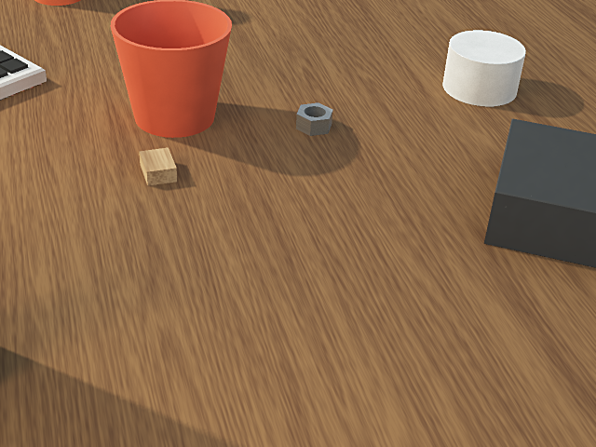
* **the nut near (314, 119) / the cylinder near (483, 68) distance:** 15cm
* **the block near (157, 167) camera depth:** 64cm
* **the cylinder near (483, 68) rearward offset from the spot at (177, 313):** 20cm
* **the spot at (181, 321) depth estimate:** 53cm
